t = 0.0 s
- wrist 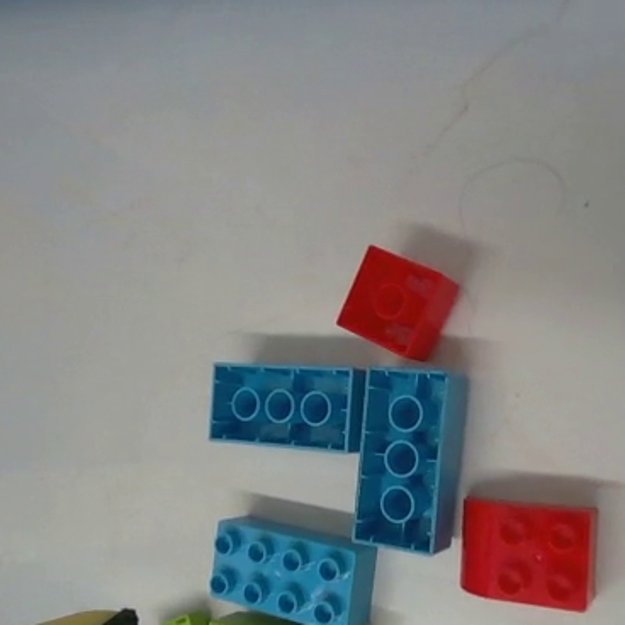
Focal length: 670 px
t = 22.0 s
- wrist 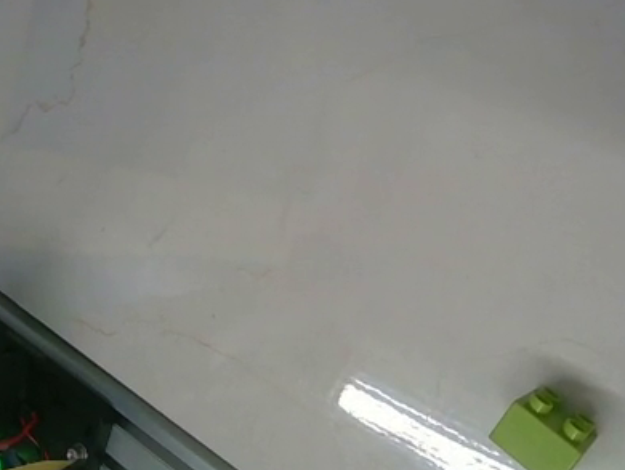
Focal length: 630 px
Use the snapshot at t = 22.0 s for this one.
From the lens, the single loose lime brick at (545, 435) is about 23.8 cm away.
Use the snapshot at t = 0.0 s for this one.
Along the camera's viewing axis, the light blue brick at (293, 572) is 25.3 cm out.
